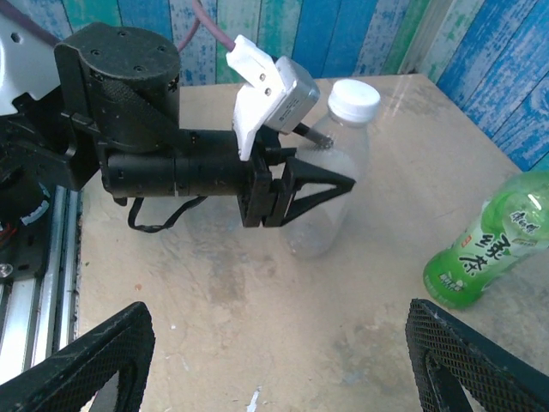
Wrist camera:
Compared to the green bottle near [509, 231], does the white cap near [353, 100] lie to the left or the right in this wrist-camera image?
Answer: left
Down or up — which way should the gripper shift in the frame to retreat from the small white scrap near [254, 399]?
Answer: up
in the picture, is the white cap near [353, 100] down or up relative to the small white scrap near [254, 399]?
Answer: up
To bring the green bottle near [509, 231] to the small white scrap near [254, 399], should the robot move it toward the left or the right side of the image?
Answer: left
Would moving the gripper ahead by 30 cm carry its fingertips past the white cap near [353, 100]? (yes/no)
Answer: yes
